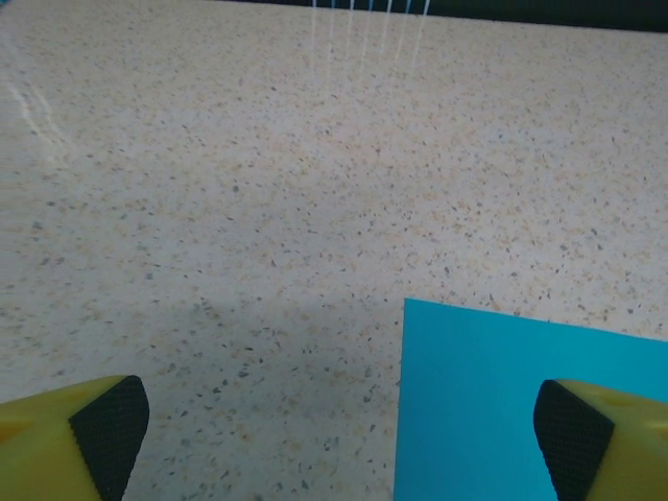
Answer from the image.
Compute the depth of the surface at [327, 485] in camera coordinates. 15.0 centimeters
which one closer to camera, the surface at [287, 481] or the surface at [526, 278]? the surface at [287, 481]
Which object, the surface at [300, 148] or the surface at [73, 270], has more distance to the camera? the surface at [300, 148]
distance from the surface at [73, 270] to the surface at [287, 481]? 14.1 centimeters
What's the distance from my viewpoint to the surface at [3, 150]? 24.3 centimeters
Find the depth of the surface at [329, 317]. 19.1 centimeters
